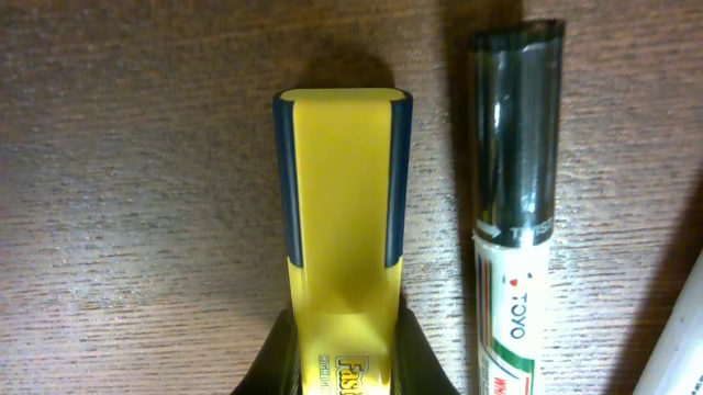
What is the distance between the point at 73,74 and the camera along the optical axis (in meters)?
0.069

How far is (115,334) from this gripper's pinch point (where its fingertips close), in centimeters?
6.8

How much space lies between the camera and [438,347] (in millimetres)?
104

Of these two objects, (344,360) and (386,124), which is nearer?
(386,124)

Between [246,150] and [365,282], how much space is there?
37 mm

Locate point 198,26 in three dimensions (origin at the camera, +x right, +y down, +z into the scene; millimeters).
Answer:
(-27, -31, 64)

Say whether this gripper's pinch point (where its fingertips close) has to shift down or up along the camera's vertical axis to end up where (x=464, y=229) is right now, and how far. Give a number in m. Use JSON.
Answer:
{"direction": "up", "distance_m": 0.027}

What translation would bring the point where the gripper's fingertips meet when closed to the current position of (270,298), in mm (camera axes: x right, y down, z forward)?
(-21, -7, 1)

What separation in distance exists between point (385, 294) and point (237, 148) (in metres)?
0.044

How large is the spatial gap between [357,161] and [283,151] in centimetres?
1.3

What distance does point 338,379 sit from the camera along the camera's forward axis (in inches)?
3.36

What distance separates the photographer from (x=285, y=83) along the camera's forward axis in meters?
0.069

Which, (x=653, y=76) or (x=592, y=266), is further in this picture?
(x=592, y=266)

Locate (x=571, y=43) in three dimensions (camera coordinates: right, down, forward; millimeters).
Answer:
(41, -28, 66)

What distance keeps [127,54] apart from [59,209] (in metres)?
0.043

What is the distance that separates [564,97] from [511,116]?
0.061 feet

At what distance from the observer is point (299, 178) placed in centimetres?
6.5

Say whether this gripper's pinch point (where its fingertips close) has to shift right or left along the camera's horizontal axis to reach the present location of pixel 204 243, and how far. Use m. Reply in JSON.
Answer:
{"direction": "left", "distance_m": 0.035}

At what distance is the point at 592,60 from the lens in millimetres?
67

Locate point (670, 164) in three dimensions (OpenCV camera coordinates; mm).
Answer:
(70, -7, 77)

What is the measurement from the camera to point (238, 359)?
0.352ft

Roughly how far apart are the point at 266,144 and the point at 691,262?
108 mm

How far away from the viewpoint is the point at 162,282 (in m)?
0.093

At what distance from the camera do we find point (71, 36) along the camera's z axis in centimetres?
6.5
